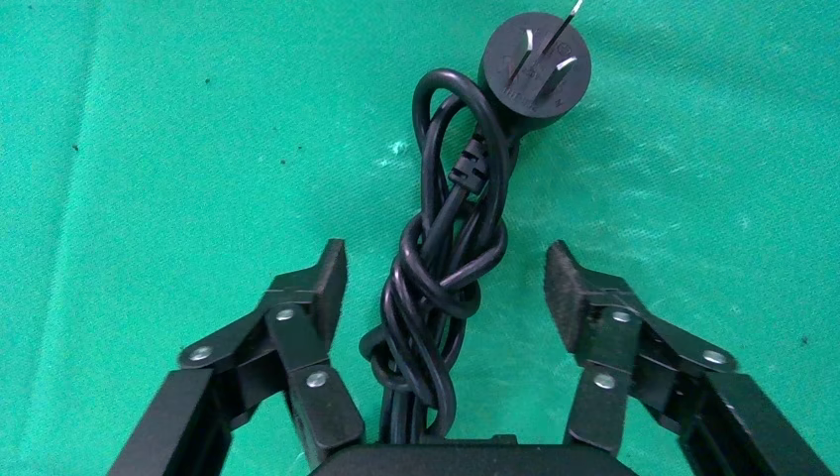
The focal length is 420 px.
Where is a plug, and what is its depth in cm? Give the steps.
Location: (535, 69)
Edges: (480, 85), (591, 59)
Size in the image = sqrt((591 - 480)^2 + (85 - 59)^2) = 114 px
True size ≈ 3.5 cm
Depth = focal length * true size / size in the image = 420 * 3.5 / 114 = 12.9 cm
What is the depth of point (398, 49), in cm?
16.8
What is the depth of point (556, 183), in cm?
17.2
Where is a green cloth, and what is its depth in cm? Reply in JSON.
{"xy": [229, 104], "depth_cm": 17.5}
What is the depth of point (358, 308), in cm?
18.4
